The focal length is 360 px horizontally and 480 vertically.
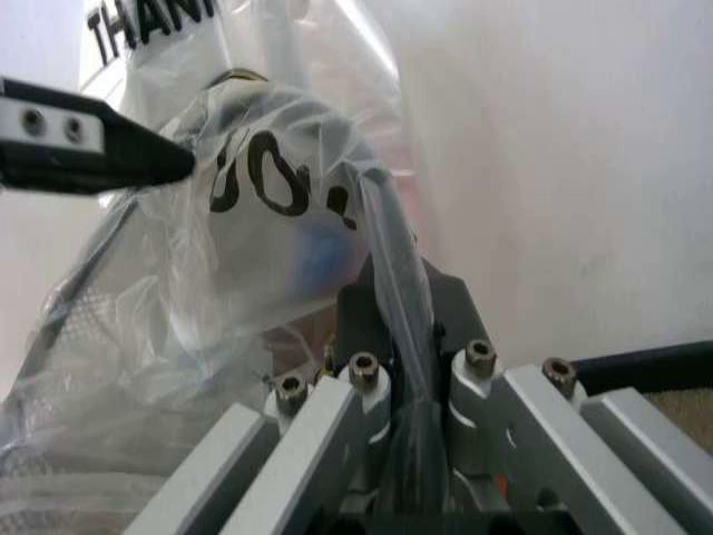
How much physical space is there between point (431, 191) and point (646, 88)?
19.5 cm

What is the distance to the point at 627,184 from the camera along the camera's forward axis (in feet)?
1.147

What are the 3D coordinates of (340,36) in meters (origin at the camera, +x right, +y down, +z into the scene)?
(-0.010, -0.134, 0.277)

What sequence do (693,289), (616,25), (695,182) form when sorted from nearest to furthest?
(616,25) < (695,182) < (693,289)

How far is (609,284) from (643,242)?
1.78 inches

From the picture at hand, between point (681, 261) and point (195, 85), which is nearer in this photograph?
point (195, 85)

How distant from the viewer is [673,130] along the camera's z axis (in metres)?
0.326

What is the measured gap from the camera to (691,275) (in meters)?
0.386

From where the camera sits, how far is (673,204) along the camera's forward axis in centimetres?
35.5

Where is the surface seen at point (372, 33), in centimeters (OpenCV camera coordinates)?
(1.5, -13.4, 27.3)

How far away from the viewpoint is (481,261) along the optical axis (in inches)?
15.67

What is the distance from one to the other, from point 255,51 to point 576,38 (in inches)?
10.62

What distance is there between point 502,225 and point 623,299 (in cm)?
16.0

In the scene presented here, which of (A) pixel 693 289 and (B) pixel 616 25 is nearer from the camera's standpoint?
(B) pixel 616 25

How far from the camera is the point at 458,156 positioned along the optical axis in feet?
1.156

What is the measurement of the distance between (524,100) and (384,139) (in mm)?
136

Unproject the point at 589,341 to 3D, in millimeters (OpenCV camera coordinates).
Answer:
(284, 64, 432)

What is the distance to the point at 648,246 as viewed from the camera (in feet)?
1.232

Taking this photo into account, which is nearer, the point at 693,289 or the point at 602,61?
the point at 602,61

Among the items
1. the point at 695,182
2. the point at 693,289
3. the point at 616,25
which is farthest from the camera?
the point at 693,289

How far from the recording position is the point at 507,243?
0.387 meters

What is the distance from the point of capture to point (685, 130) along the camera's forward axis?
1.069 feet

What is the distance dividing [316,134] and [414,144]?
23.8 centimetres
